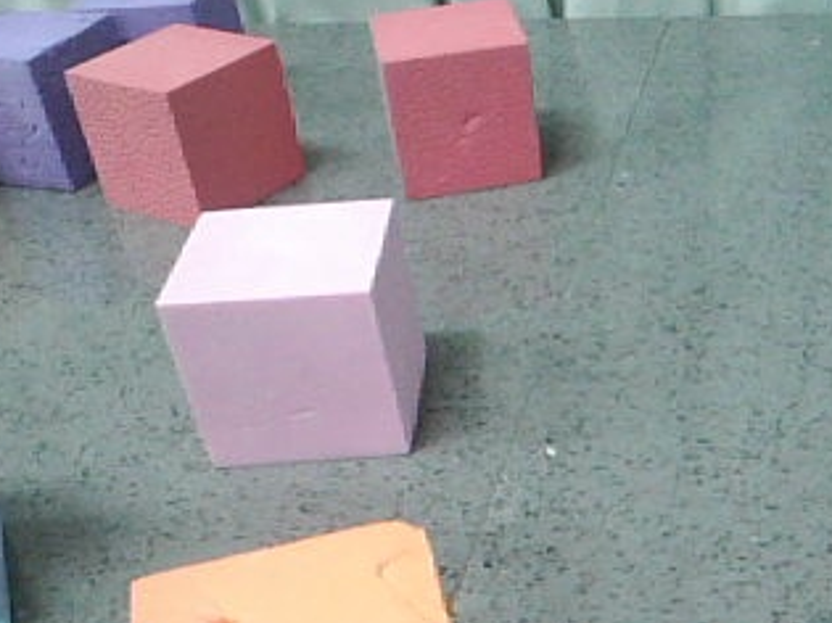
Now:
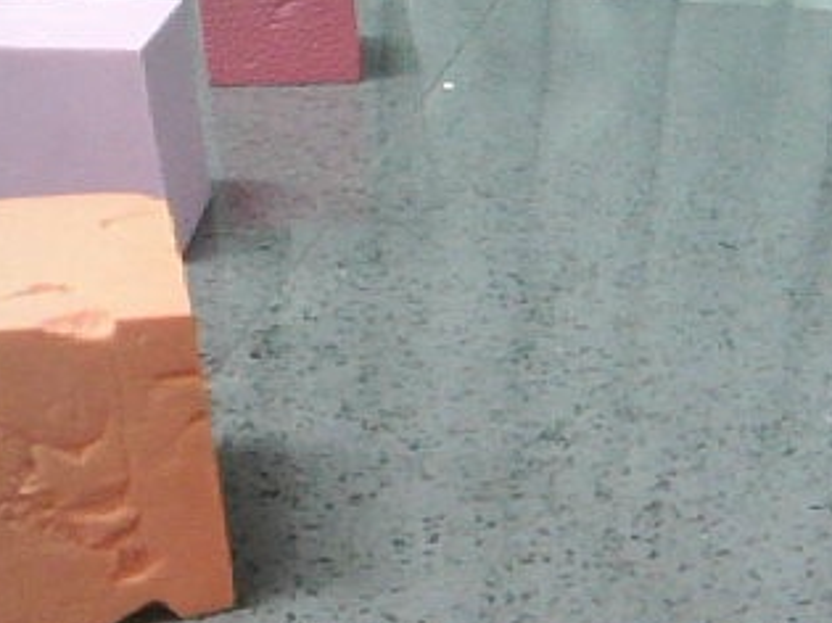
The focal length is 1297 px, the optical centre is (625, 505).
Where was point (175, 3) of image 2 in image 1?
[388, 210]
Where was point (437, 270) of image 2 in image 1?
[635, 440]
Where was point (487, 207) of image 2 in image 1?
[674, 347]
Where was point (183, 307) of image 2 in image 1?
out of view
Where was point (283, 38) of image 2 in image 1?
[470, 150]
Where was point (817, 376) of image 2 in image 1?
out of view
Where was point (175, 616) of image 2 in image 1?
out of view
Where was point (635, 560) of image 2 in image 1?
out of view
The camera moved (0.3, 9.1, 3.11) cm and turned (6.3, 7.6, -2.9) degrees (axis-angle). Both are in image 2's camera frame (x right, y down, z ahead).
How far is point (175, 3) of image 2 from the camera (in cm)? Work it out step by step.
Match in image 1: (388, 210)
Lens distortion: small
With the camera's turn undone = (388, 210) rotated by (-6.3, -7.6, 2.9) degrees = (223, 334)
Parallax in y = 334 - 3 = 331 px
Pixels from centre = 334 - 505 = -171 px
Depth = (focal length * move down - pixels from centre * move ahead) / parallax = (1297 * 9.1 - (-171) * 3.11) / 331 = (11802.7 - (-531.81)) / 331 = 12334.51 / 331 = 37.3 cm
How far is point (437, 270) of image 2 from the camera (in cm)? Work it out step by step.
Match in image 1: (635, 440)
Lens distortion: small
With the camera's turn undone = (635, 440) rotated by (-6.3, -7.6, 2.9) degrees = (462, 579)
Parallax in y = 579 - 270 = 309 px
Pixels from centre = 579 - 505 = 74 px
Depth = (focal length * move down - pixels from centre * move ahead) / parallax = (1297 * 9.1 - 74 * 3.11) / 309 = (11802.7 - 230.14) / 309 = 11572.56 / 309 = 37.5 cm
